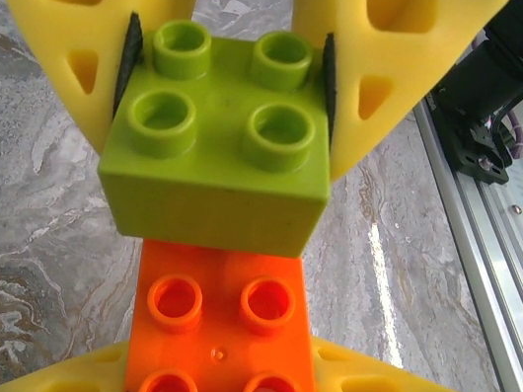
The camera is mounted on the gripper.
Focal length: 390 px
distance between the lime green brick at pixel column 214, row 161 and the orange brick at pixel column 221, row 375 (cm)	3.5
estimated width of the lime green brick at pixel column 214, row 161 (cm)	3.0
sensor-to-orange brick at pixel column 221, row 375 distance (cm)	6.3
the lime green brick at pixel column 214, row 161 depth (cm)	5.2
